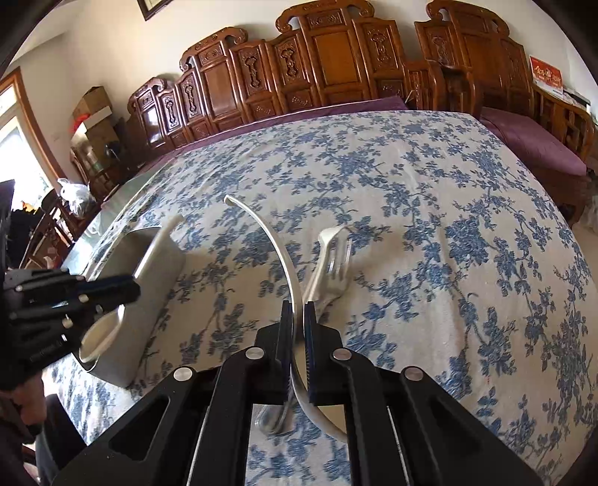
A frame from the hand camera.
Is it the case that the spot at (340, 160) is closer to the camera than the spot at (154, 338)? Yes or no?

No.

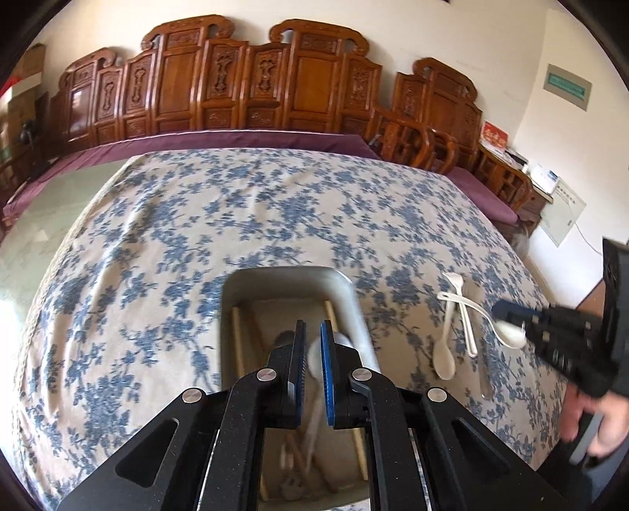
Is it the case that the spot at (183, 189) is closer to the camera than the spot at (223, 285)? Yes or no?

No.

